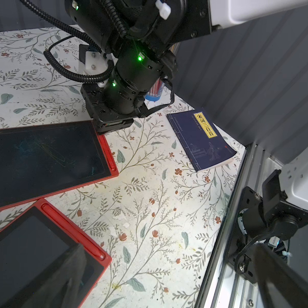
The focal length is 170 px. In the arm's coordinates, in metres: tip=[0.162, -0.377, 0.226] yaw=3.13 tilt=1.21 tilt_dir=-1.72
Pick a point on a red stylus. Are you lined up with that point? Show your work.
Red stylus: pixel (109, 157)
Spot straight below the gripper: (115, 289)
Gap right in the picture: about -0.053 m
Gap up in the picture: about 0.203 m
Picture right, in the arm's axes = (cos(yaw), sin(yaw)) = (cos(3.13), sin(3.13)) = (-1.000, 0.012)
Picture up, in the arm's axes = (-sin(yaw), cos(yaw)) = (-0.012, -1.000)
Move = gap right * picture right + gap up * picture up = -0.053 * (-1.000, 0.012) + 0.203 * (-0.012, -1.000) = (0.051, -0.204) m
New position = tip + move = (0.162, -0.377) + (0.051, -0.204) = (0.213, -0.581) m
Length of the move = sqrt(0.051^2 + (-0.204)^2) = 0.210 m
Lined up (within 0.02 m)? 0.210 >= 0.02, so no
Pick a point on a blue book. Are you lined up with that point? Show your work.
Blue book: pixel (201, 138)
Spot straight below the gripper: (115, 289)
Gap right in the picture: about 0.169 m
Gap up in the picture: about 0.322 m
Picture right, in the arm's axes = (cos(yaw), sin(yaw)) = (cos(3.13), sin(3.13)) = (-1.000, 0.012)
Picture up, in the arm's axes = (-sin(yaw), cos(yaw)) = (-0.012, -1.000)
Move = gap right * picture right + gap up * picture up = 0.169 * (-1.000, 0.012) + 0.322 * (-0.012, -1.000) = (-0.173, -0.320) m
New position = tip + move = (0.162, -0.377) + (-0.173, -0.320) = (-0.011, -0.697) m
Length of the move = sqrt((-0.173)^2 + (-0.320)^2) = 0.364 m
Lined up (within 0.02 m)? 0.364 >= 0.02, so no
